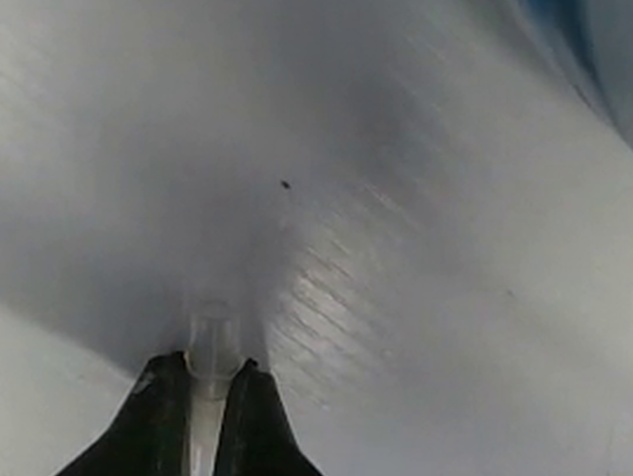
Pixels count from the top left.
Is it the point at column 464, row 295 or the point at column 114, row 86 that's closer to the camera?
It looks like the point at column 114, row 86 is nearer.
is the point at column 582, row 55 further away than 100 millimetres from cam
Nope.
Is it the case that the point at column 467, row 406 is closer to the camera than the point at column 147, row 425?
Nope.
